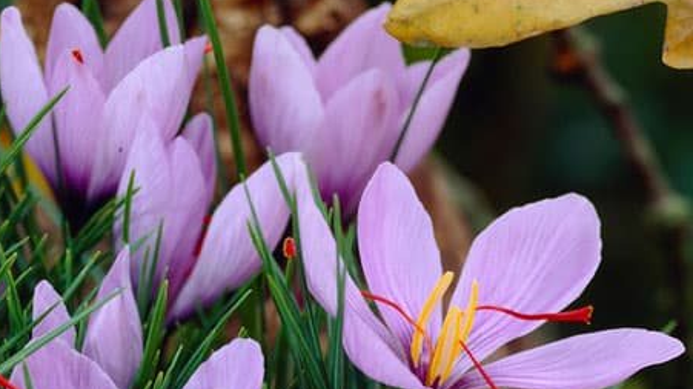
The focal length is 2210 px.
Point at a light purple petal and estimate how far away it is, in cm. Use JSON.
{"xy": [580, 362], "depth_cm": 34.2}
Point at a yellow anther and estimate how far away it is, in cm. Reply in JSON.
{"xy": [429, 312], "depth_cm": 34.3}
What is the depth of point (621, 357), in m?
0.335
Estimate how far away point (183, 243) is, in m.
0.371
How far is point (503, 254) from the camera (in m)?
0.354
